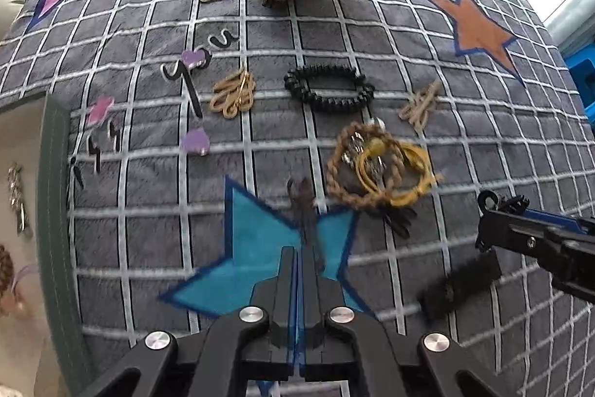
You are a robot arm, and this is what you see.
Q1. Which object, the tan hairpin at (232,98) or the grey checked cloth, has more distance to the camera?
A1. the tan hairpin

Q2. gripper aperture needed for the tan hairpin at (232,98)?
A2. approx. 37 mm

